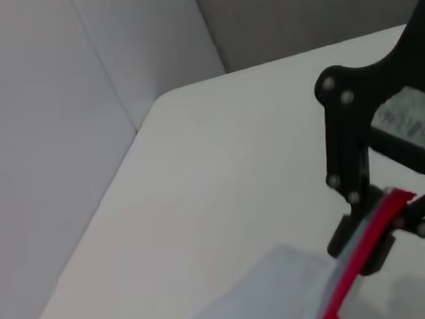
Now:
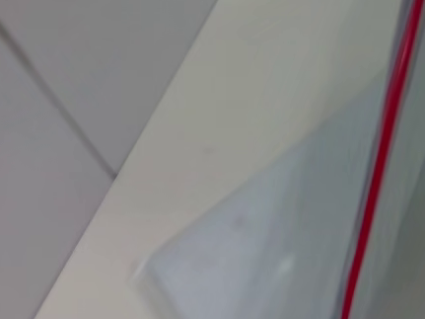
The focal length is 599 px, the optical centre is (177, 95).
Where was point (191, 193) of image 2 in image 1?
out of view
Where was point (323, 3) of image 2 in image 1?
[196, 215]
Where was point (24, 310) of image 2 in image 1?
out of view
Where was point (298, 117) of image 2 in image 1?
out of view
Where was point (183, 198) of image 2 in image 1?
out of view
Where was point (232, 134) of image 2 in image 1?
out of view
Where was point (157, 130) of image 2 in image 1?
out of view
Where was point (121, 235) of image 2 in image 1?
out of view
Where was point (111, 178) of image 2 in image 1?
out of view
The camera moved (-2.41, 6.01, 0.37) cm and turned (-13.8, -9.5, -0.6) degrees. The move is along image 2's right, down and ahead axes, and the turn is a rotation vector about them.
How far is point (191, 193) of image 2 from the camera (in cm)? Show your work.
Match in image 1: out of view, so can't triangulate
Depth: about 47.1 cm
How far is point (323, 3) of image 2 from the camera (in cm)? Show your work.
Match in image 1: (196, 215)
Lens distortion: small
With the camera's turn undone = (196, 215) rotated by (13.8, 9.5, 0.6) degrees = (296, 70)
Disparity in y = 70 - 3 = 67 px
Pixels from centre = 70 - 95 = -25 px
Depth = (focal length * move down - pixels from centre * move ahead) / disparity = (599 * 6.01 - (-25) * 0.37) / 67 = (3599.99 - (-9.25)) / 67 = 3609.24 / 67 = 53.9 cm
